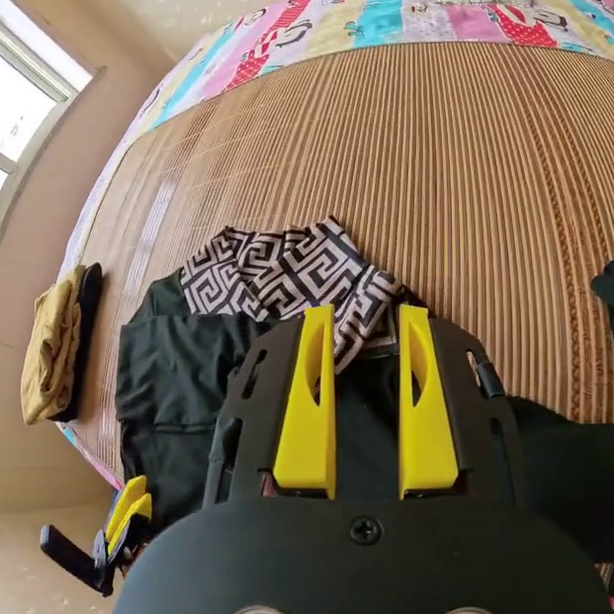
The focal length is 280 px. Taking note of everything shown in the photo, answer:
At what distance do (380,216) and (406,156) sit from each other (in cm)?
10.1

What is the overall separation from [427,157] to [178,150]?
1.952ft

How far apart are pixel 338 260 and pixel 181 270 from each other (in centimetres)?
25.0

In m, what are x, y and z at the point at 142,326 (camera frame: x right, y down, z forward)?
(-0.274, 0.030, 0.427)

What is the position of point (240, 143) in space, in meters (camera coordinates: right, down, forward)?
(-0.138, -0.308, 0.483)

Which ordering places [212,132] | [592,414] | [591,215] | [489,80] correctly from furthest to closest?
1. [212,132]
2. [489,80]
3. [591,215]
4. [592,414]

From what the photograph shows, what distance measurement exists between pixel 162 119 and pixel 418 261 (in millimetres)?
970

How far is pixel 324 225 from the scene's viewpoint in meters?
0.322

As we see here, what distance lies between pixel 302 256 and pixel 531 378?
0.274m

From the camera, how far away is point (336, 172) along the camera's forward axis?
1.175 ft

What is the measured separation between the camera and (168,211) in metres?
0.529

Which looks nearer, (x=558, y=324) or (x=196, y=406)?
(x=558, y=324)

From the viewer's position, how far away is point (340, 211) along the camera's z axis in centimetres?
33.7

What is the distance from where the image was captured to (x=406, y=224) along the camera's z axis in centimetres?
29.2

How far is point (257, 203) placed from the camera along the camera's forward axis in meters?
0.408

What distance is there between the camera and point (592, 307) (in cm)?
17.8

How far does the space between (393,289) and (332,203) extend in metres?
0.160

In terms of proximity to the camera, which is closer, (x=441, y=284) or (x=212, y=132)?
(x=441, y=284)

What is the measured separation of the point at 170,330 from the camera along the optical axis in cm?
38.3

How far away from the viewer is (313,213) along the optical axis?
1.163 ft

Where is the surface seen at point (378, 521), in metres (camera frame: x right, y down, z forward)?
(0.012, 0.042, 0.043)

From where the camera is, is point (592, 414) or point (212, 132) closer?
point (592, 414)

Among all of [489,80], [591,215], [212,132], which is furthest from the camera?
[212,132]
